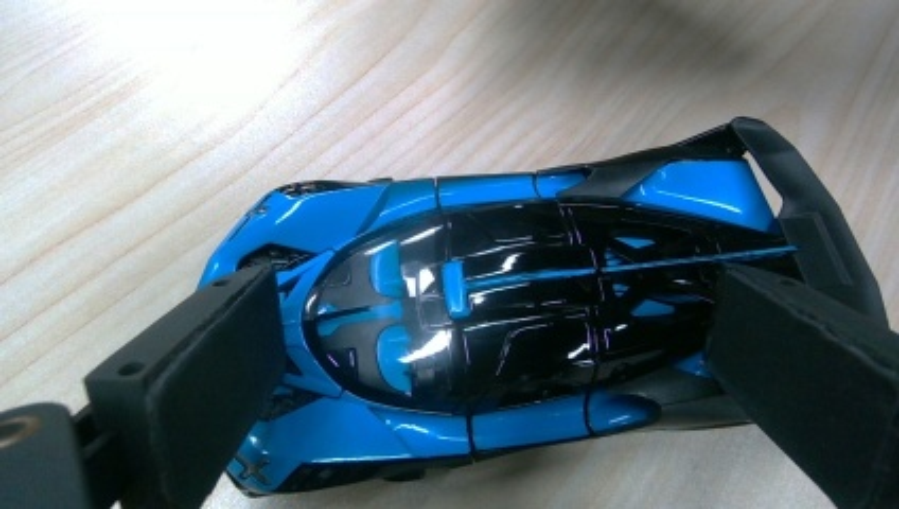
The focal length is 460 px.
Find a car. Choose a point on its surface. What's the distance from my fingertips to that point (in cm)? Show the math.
Where the fingertips would meet: pixel (489, 285), depth ≈ 11.4 cm
Car: pixel (497, 297), depth ≈ 9.4 cm
Ahead = object depth - fingertip depth = 9.4 - 11.4 = -2.0 cm
Right of the fingertips ≈ 0.0 cm
Down from the fingertips ≈ 0.1 cm
Distance = √(ahead² + right² + down²) = √((-2.0)² + 0.0² + 0.1²) = 2.0 cm
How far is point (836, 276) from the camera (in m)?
0.100
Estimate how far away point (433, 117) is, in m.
0.150
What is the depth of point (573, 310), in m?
0.094
